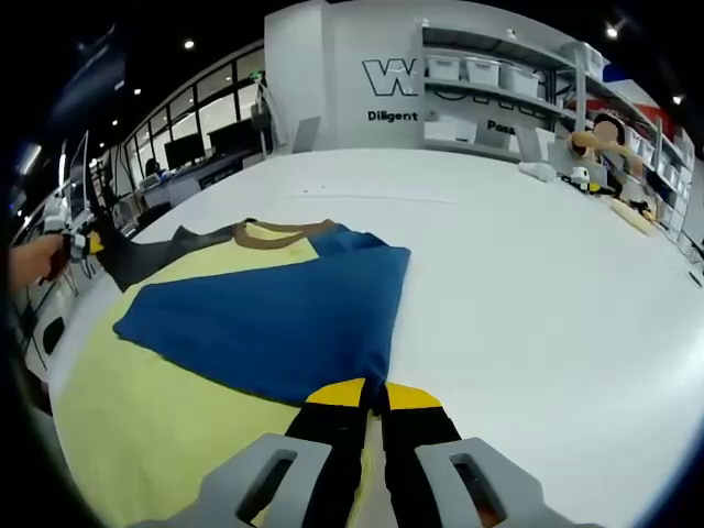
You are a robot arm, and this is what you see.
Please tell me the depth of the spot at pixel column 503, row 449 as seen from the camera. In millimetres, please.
Roughly 80 millimetres.

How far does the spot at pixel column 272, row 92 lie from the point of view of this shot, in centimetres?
I'd say 172.9 centimetres.

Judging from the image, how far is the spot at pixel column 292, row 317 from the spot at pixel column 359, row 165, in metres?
About 0.522 metres, straight-line.

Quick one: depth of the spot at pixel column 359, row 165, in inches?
Roughly 22.3 inches from the viewpoint.

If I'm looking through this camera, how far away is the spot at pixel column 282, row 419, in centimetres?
Its depth is about 10.1 centimetres.

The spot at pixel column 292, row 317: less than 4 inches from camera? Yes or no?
no

